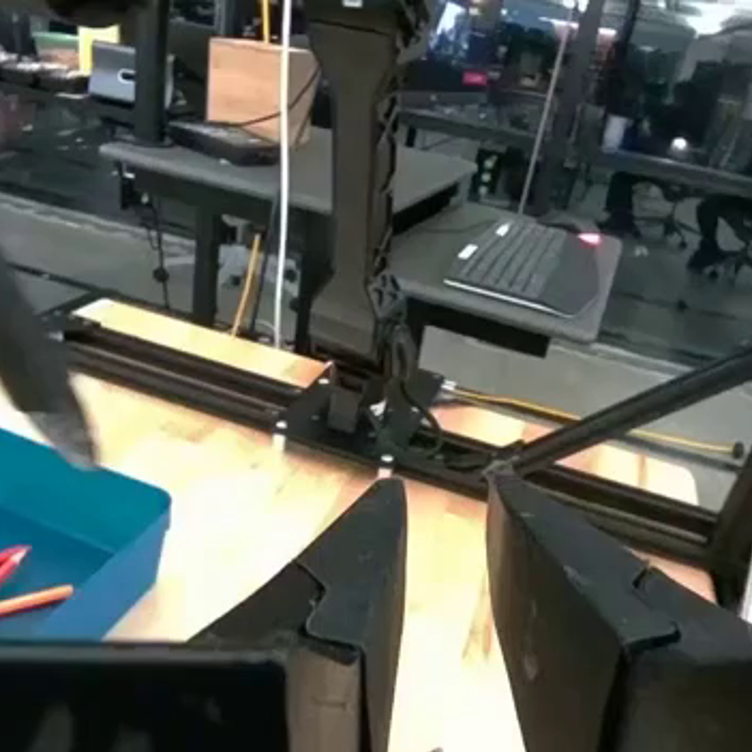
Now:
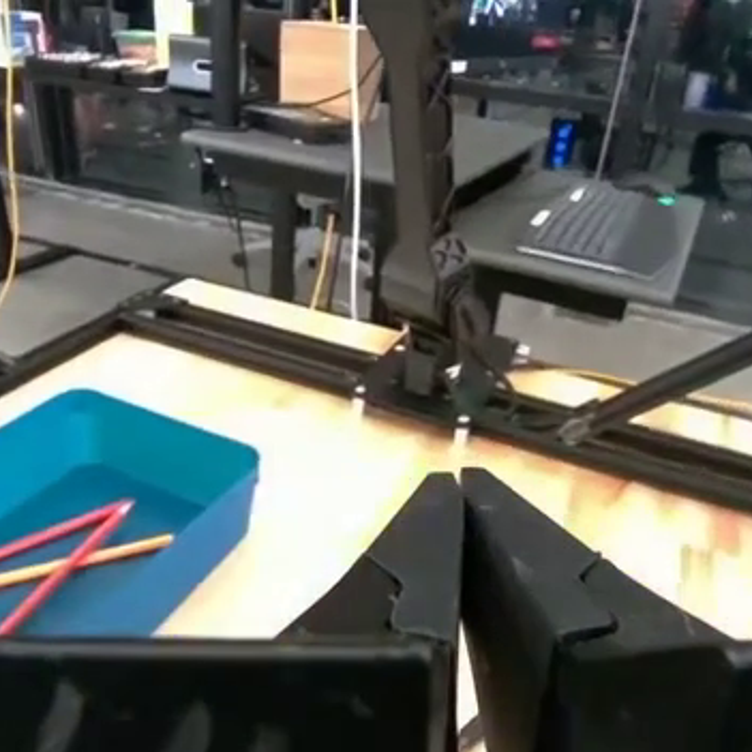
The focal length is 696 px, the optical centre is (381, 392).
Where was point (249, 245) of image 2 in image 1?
[171, 260]
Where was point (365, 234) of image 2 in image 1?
[291, 254]
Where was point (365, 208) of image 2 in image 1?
[292, 230]
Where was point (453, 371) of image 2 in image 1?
[378, 408]
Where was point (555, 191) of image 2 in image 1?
[482, 225]
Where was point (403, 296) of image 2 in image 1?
[337, 334]
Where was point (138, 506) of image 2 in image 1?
[34, 553]
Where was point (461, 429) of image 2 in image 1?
[384, 469]
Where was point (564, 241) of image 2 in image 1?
[491, 276]
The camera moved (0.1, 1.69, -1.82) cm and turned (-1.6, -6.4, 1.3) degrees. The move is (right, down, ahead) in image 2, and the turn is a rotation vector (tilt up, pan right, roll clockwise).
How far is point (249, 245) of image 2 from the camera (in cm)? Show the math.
In image 1: (171, 260)
Lens distortion: small
With the camera's turn undone = (171, 260) rotated by (1.6, 6.4, -1.3) degrees = (249, 247)
Parallax in y = 247 − 245 = 2 px, too small to triangulate
Estimated depth ≈ 346.8 cm
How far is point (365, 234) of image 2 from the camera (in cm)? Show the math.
In image 1: (291, 254)
Lens distortion: small
With the camera's turn undone = (291, 254) rotated by (1.6, 6.4, -1.3) degrees = (366, 236)
Parallax in y = 236 − 234 = 2 px, too small to triangulate
Estimated depth ≈ 107.0 cm
